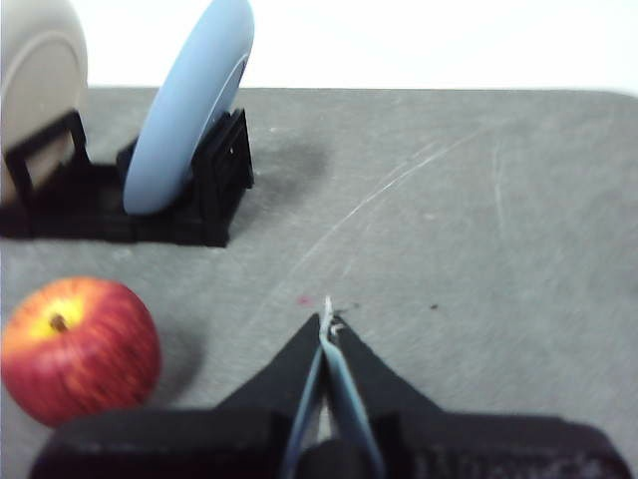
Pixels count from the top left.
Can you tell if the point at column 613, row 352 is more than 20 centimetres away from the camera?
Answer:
yes
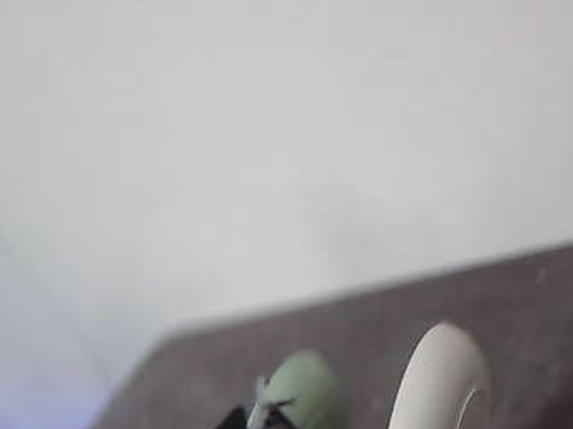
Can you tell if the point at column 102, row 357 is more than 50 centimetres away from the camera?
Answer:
yes
